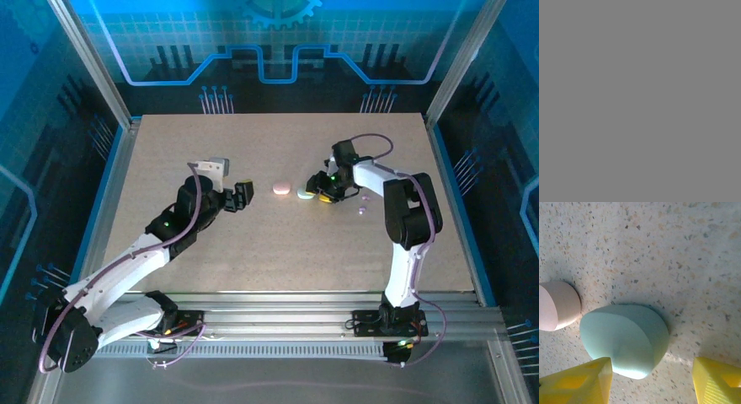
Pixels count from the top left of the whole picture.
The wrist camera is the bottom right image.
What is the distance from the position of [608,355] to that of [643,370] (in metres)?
0.024

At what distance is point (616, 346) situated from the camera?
9.3 cm

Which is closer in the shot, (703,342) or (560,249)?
(703,342)

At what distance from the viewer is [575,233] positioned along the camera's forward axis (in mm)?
124

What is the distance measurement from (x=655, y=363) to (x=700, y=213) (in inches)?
2.98

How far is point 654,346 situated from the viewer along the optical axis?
0.270 ft

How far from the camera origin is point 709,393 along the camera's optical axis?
6.6 cm

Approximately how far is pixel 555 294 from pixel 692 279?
3.93 inches

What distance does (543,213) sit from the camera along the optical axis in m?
0.139

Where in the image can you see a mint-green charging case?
(624, 338)

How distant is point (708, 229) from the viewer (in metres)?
0.072

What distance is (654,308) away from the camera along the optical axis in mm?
102

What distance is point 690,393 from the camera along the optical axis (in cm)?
10.5

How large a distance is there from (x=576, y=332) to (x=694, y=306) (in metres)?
0.123

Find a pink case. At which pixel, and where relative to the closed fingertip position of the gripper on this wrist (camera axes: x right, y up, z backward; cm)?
(551, 305), offset (-7.2, 3.4, -3.3)

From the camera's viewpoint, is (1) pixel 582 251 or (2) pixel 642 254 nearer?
(2) pixel 642 254

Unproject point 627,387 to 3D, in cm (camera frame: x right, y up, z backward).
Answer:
(-1.1, -7.3, -14.2)

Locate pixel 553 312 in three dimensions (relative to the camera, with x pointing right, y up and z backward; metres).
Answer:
(-0.064, -0.007, -0.127)
